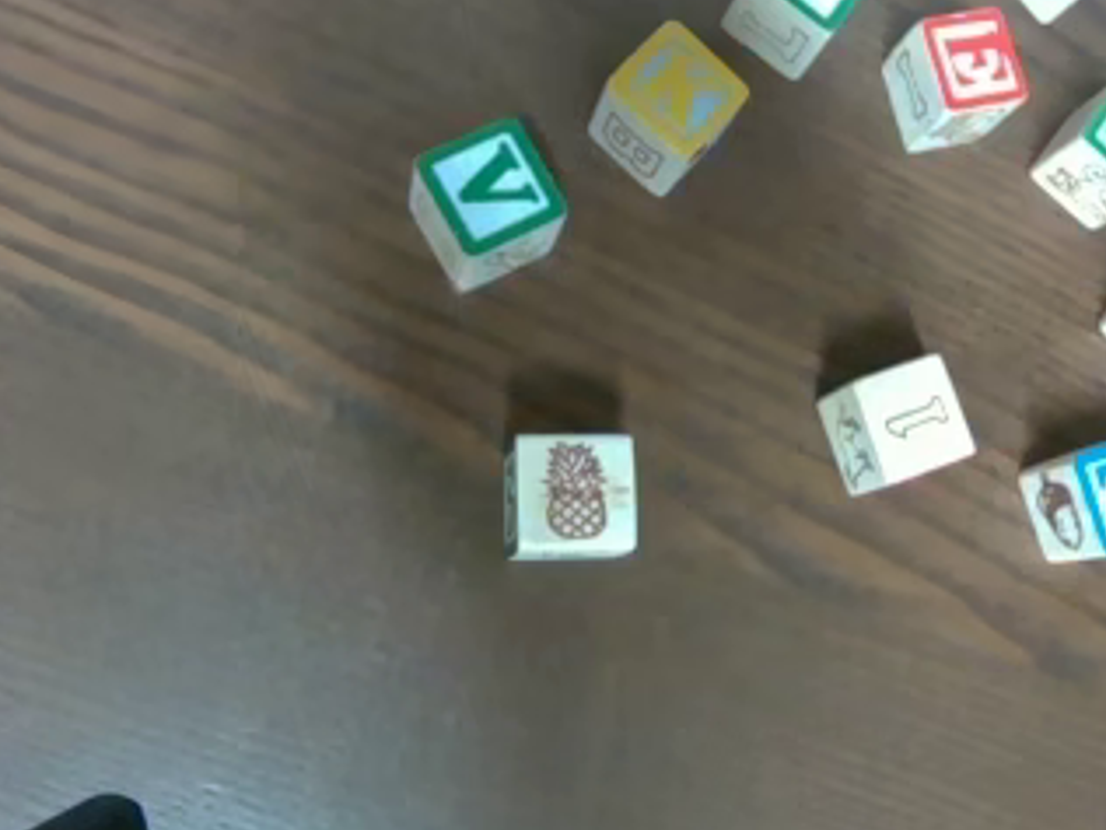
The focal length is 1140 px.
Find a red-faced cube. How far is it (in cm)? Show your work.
Position in the image: (953, 75)
Opposite edges: (890, 97), (1021, 60)
Span in the image = sqrt((1021 - 890)**2 + (97 - 60)**2) = 136 px
Real span ~ 4.1 cm
Depth = focal length * real span / span in the image = 1140 * 4.1 / 136 = 34.4 cm
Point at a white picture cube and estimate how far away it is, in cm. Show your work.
Position in the image: (901, 432)
Opposite edges: (834, 447), (956, 403)
Span in the image = sqrt((956 - 834)**2 + (447 - 403)**2) = 130 px
Real span ~ 3.6 cm
Depth = focal length * real span / span in the image = 1140 * 3.6 / 130 = 31.6 cm
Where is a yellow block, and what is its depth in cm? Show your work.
Position in the image: (673, 82)
Opposite edges: (638, 50), (720, 132)
Span in the image = sqrt((720 - 638)**2 + (132 - 50)**2) = 116 px
Real span ~ 3.1 cm
Depth = focal length * real span / span in the image = 1140 * 3.1 / 116 = 30.5 cm
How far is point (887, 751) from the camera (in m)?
0.332
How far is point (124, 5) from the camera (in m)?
0.305
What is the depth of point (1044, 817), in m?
0.342
